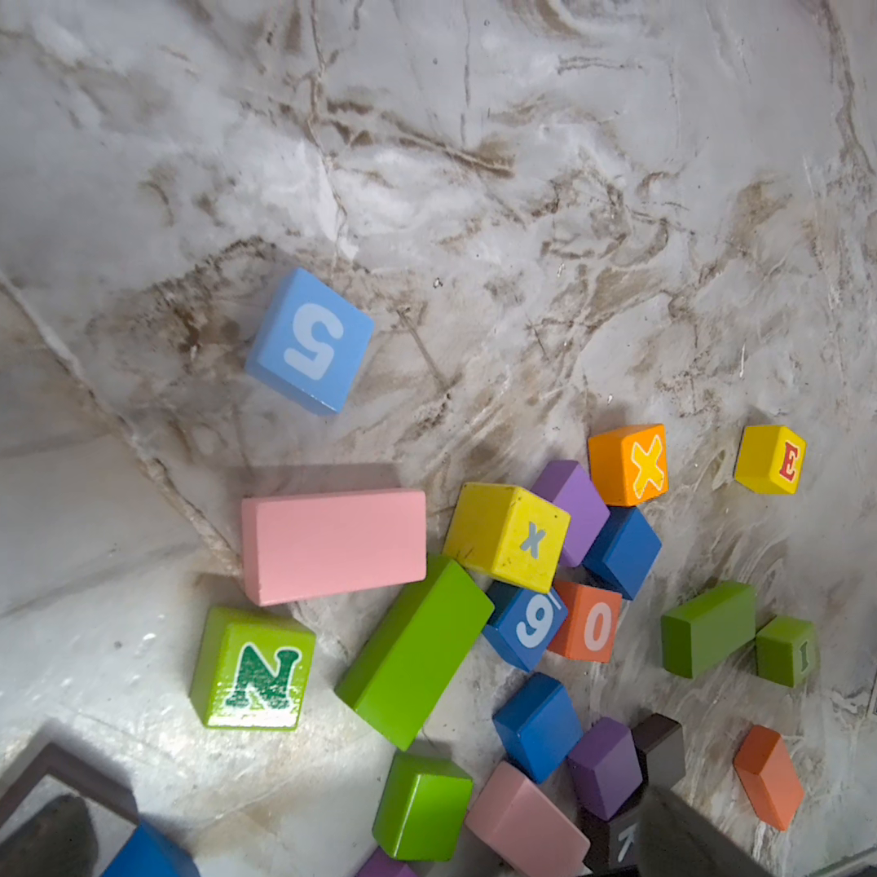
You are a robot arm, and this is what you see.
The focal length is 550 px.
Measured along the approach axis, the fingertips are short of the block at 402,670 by 8.3 cm.
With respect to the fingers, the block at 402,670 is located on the right.
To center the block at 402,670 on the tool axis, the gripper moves 1.3 cm to the right and 4.6 cm down.
